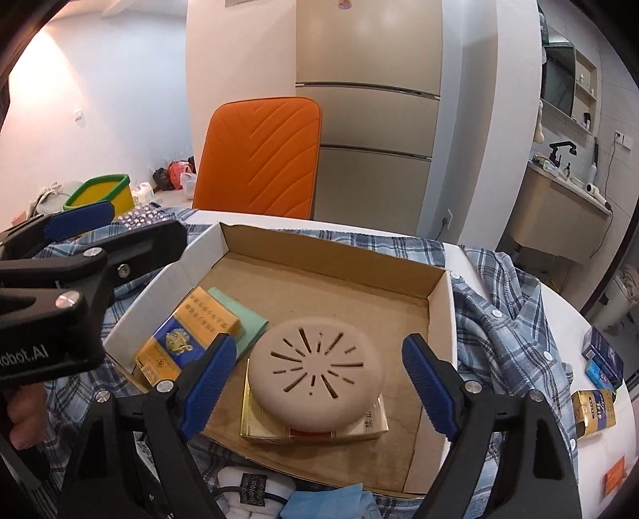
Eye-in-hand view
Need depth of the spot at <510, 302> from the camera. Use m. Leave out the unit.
0.216
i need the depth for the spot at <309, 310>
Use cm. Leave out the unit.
21.3
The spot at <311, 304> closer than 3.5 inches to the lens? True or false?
false
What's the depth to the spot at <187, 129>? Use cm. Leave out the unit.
253.8
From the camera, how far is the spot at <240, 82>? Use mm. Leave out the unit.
1088
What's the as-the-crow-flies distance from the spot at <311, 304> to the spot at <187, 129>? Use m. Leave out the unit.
3.463
